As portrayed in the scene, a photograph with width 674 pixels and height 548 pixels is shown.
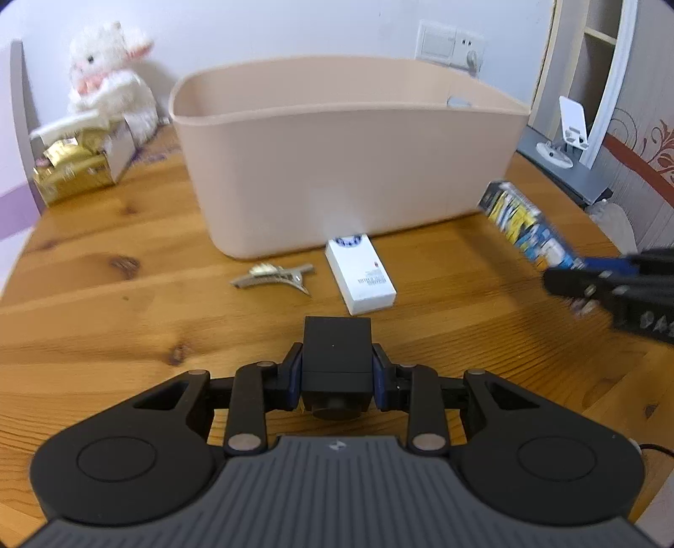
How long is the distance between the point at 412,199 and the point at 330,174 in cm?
7.7

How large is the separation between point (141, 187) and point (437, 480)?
397mm

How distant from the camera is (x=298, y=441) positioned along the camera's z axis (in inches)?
2.39

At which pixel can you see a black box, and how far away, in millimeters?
[337, 350], 131 millimeters

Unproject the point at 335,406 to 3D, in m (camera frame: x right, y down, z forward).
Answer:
(-0.001, 0.054, 0.121)

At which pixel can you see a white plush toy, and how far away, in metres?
[110,80], 0.299 metres

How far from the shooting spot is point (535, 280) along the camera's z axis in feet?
0.795

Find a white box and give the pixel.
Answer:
[362, 274]

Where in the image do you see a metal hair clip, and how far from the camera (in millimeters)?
(274, 276), 214 millimeters

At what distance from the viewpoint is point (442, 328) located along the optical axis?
0.207 meters

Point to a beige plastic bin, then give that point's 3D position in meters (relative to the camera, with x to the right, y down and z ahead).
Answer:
(350, 169), at (0.007, -0.066, 0.190)

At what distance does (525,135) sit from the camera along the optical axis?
60.7 centimetres

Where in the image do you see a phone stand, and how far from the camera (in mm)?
(569,131), 466 mm

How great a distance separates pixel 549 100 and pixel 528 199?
2.027ft

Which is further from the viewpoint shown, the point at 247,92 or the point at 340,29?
the point at 340,29

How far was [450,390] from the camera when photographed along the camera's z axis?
92 millimetres

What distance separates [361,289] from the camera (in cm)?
20.7

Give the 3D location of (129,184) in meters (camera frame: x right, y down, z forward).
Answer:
(-0.263, -0.113, 0.320)

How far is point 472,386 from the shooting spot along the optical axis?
0.085m

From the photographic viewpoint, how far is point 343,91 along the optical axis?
13.17 inches

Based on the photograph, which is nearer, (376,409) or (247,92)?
(376,409)

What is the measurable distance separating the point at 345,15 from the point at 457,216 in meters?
0.461

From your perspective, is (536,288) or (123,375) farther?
(536,288)
